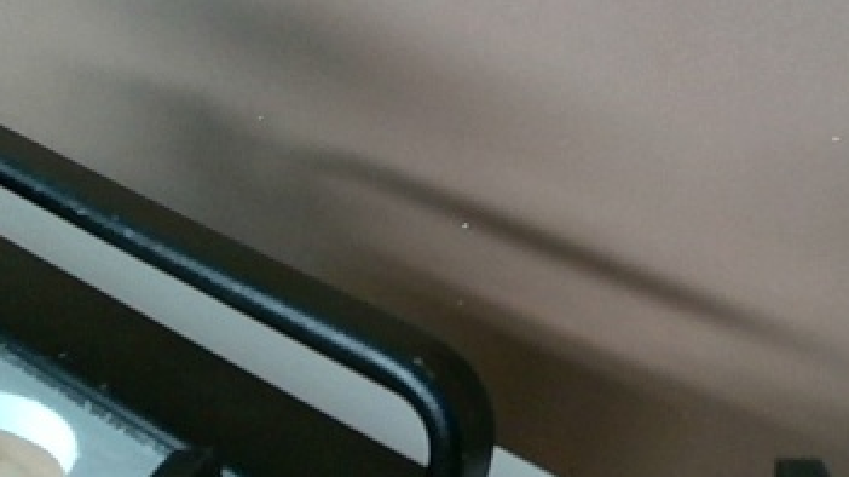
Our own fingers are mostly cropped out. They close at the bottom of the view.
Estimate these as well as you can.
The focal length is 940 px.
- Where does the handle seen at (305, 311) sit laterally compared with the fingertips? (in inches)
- Left by 1.4 inches.
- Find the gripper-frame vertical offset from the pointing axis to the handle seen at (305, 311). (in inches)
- Up by 1.1 inches.
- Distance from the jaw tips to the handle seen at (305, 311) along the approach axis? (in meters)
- 0.006 meters.
